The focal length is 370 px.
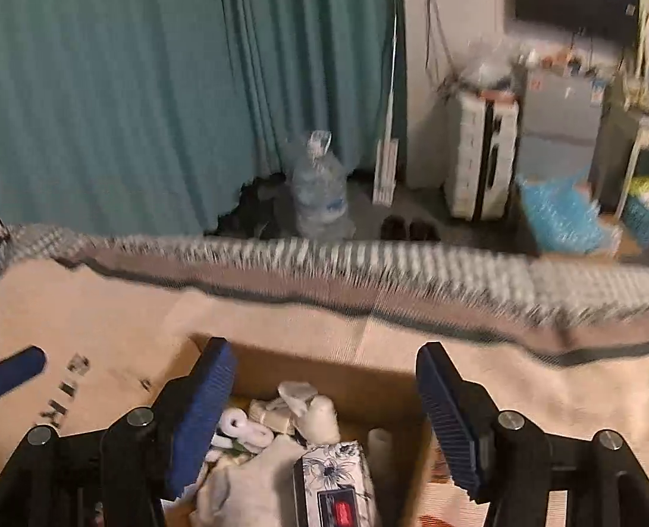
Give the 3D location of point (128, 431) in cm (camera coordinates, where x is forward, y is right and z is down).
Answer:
(6.9, -4.5, 3.9)

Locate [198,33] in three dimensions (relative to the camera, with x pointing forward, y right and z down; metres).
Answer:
(1.401, -0.592, -1.075)

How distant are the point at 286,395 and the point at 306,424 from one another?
3.2 cm

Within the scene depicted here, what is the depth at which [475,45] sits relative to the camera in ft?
4.64

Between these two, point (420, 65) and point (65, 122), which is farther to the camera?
point (420, 65)

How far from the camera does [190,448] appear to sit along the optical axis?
0.250ft

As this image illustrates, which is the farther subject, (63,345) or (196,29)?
(196,29)

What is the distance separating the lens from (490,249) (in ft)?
4.99

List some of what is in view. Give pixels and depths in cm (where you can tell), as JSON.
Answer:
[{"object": "water bottle", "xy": [321, 194]}, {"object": "floral tissue box", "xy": [336, 512], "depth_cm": 20.4}]

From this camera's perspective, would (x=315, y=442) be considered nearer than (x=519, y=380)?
Yes

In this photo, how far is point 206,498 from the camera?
0.26 metres

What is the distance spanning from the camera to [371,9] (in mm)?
1546

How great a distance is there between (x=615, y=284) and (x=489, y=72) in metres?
1.25

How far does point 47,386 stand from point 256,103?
189.8 centimetres

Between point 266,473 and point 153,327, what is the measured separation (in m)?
0.27

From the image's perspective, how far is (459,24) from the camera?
143.9cm

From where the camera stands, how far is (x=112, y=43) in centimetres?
95.4

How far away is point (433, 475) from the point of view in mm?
291
